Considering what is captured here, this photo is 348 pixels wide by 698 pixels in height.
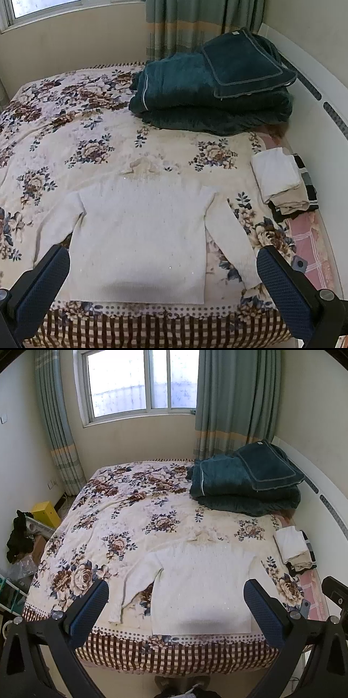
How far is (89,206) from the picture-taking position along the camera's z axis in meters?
0.812

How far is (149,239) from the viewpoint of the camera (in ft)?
2.412

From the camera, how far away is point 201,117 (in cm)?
101.8

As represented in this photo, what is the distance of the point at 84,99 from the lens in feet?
3.974

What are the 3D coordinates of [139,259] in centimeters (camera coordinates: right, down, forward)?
(-11.0, 27.7, 68.5)

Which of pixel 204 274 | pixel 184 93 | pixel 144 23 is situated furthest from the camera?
pixel 144 23

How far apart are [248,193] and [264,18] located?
127.5cm

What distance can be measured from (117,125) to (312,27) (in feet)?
3.729

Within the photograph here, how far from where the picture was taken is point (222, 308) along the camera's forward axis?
1.981 feet

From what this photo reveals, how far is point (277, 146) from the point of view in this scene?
3.517 feet

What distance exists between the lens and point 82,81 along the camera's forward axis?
1.333m

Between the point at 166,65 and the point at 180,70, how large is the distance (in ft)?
0.324

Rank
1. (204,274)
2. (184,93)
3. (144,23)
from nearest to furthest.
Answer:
(204,274), (184,93), (144,23)

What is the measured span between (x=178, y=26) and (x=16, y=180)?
4.779ft

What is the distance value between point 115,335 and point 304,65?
4.561 feet

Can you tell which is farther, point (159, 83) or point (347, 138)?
point (159, 83)

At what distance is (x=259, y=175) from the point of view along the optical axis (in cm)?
87.6

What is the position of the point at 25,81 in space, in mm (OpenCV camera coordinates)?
(-1392, -902, 1670)

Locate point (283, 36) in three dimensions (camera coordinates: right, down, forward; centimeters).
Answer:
(66.2, -82.5, 104.2)

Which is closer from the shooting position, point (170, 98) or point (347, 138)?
point (347, 138)

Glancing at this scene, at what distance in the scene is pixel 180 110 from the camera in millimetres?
1034

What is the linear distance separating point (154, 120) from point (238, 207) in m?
0.571
